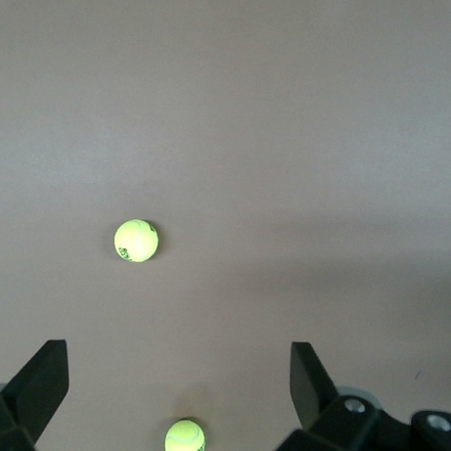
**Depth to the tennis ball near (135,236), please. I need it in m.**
roughly 0.583 m

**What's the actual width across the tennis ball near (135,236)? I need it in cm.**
roughly 6.7 cm

